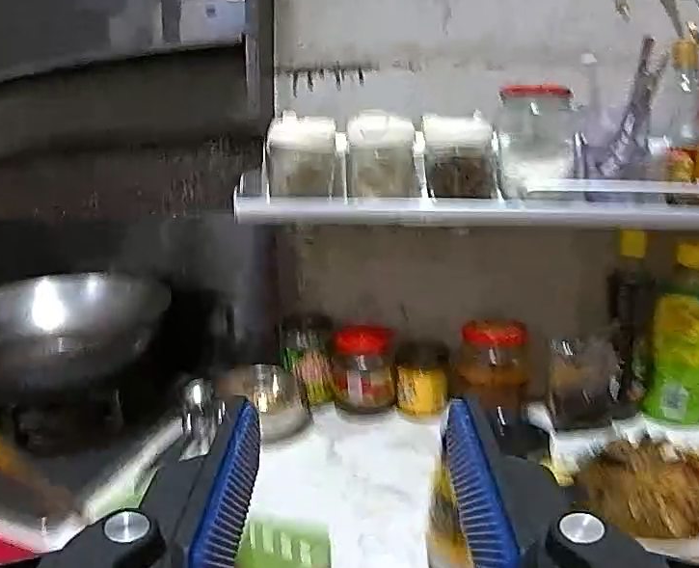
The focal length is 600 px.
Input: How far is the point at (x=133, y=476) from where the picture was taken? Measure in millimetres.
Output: 619 mm
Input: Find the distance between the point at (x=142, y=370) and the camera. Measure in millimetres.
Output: 789 mm
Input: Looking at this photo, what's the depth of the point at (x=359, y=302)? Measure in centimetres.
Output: 81.0 cm
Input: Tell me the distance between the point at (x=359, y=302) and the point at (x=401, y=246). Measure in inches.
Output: 3.8 in
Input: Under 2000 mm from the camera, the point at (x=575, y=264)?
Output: Yep
